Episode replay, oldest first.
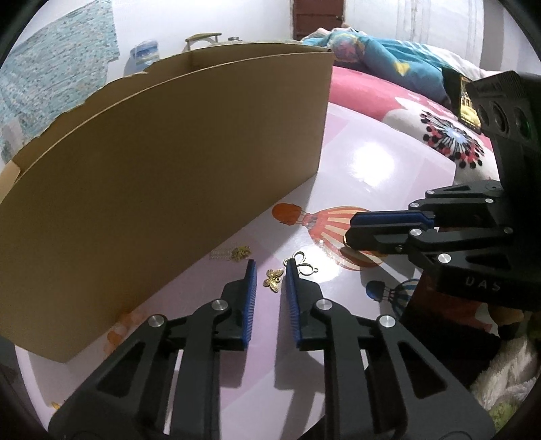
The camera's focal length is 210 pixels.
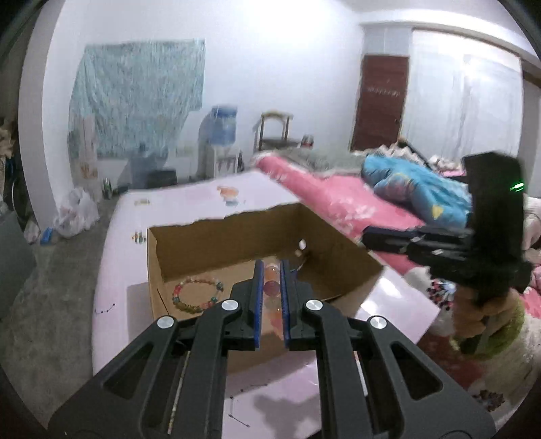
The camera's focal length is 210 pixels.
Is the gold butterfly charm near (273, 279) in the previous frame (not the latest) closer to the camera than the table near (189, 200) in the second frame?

yep

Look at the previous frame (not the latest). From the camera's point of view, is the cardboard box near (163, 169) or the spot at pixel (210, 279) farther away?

spot at pixel (210, 279)

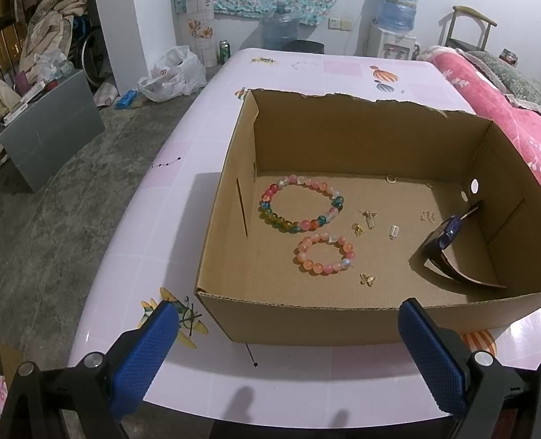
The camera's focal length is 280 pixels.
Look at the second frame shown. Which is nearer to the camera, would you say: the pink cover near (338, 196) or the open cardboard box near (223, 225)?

open cardboard box

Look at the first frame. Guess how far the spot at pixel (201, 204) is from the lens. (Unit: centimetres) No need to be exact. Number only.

11

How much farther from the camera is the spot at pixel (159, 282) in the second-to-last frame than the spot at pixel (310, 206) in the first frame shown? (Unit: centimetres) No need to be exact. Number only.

9

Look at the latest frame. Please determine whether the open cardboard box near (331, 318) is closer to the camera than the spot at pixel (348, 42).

yep

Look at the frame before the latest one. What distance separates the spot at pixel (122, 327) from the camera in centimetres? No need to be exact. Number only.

23

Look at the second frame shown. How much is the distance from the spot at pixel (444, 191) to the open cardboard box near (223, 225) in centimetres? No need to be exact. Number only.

79

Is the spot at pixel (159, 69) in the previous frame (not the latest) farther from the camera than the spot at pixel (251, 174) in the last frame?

yep

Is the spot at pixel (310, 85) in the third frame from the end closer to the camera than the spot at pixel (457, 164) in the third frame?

yep

